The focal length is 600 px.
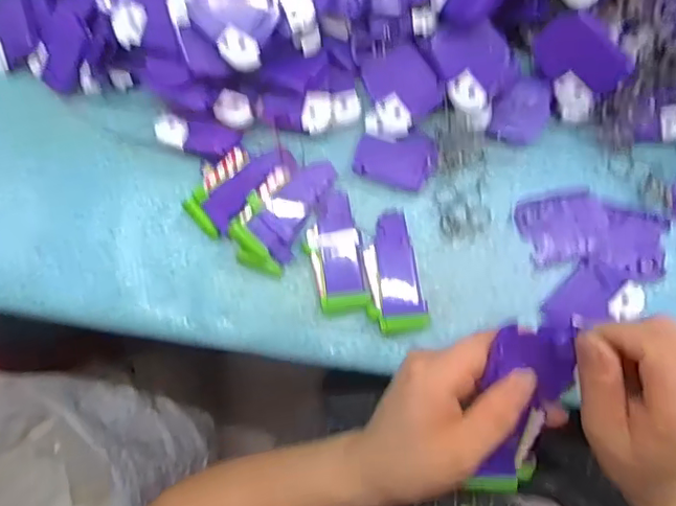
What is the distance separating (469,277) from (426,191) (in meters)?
0.073

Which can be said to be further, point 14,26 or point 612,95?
point 14,26

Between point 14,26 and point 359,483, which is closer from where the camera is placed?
point 359,483

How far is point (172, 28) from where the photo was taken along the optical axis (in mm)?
430

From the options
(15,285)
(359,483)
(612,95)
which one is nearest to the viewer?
(359,483)

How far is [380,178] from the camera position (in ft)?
1.527

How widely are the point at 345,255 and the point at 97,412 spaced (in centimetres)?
52.3

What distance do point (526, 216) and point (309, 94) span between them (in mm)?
189

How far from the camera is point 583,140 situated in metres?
0.455

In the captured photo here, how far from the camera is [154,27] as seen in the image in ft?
1.421

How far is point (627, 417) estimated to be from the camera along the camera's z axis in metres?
0.317

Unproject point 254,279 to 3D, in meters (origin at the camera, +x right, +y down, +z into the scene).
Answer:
(-0.065, 0.021, 0.469)

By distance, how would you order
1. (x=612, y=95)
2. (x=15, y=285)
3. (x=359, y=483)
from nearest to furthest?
(x=359, y=483) < (x=612, y=95) < (x=15, y=285)

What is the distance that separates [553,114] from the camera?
1.494 ft

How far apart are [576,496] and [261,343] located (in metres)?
0.284

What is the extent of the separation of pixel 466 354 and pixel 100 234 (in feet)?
1.035

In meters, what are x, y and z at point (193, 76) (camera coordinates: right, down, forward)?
(-0.105, -0.128, 0.438)

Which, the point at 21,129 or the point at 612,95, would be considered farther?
the point at 21,129

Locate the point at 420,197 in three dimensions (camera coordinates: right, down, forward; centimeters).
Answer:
(6.3, -4.3, 46.4)

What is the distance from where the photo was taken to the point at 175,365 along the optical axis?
3.437ft

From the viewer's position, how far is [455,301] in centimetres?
45.0

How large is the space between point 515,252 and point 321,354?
16.5cm

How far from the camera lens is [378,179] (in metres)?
0.466
